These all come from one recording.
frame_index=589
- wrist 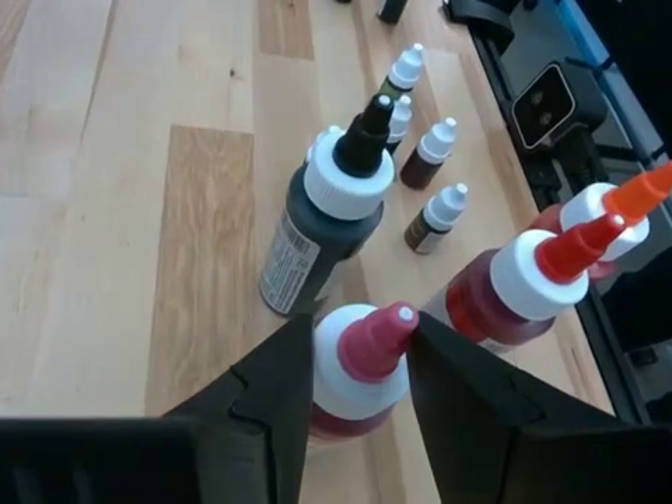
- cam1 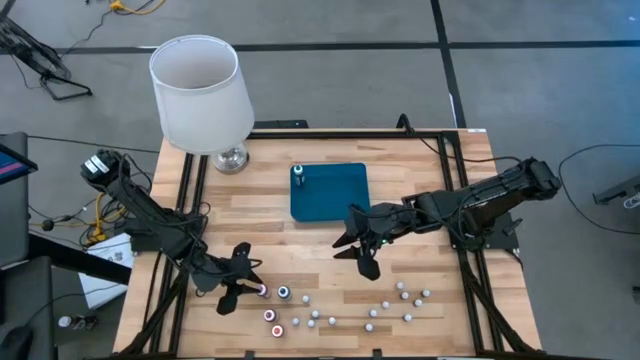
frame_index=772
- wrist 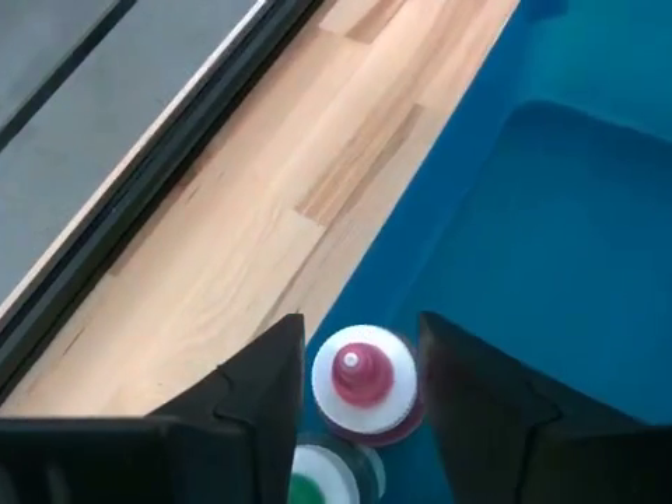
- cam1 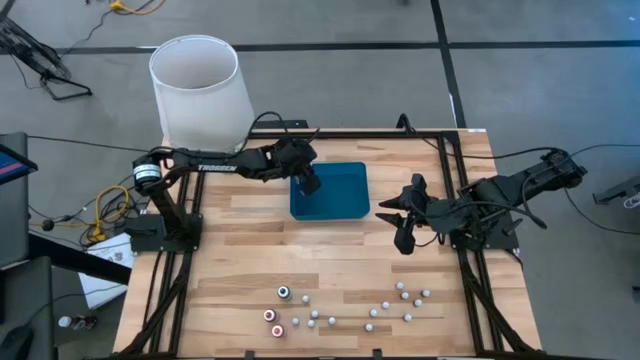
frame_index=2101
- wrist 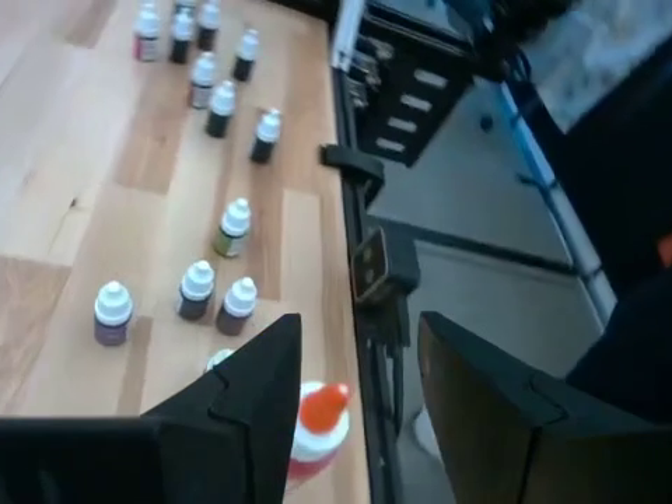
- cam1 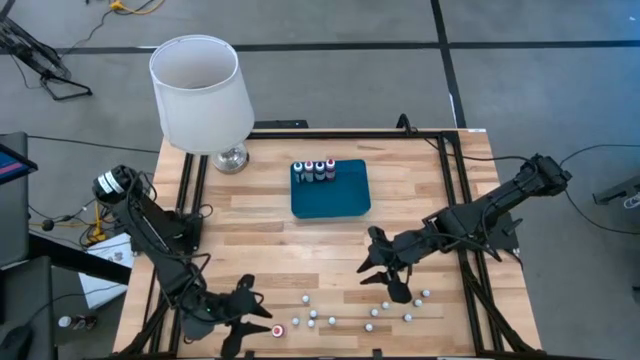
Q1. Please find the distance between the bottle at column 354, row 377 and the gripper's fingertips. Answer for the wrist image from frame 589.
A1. 0.4 inches

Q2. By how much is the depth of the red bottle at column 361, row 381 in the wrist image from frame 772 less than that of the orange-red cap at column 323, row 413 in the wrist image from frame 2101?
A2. 2.0 inches

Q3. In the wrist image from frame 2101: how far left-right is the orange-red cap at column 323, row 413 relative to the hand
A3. 0.4 inches left

